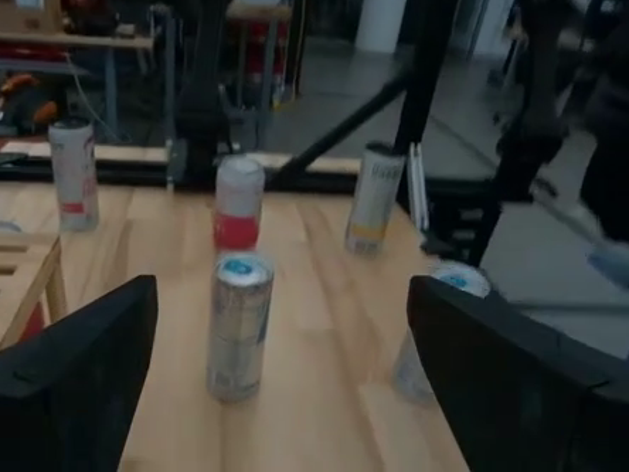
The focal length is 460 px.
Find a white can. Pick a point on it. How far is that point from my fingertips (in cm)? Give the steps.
Where the fingertips would meet: pixel (292, 301), depth ≈ 11.0 cm
White can: pixel (71, 138), depth ≈ 60.1 cm
Ahead = object depth - fingertip depth = 60.1 - 11.0 = 49.1 cm
Right of the fingertips ≈ -24.4 cm
Down from the fingertips ≈ -12.8 cm
Distance = √(ahead² + right² + down²) = √(49.1² + (-24.4)² + (-12.8)²) = 56.3 cm
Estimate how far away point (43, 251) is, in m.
0.329
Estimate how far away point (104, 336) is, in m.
0.075
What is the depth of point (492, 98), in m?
5.168
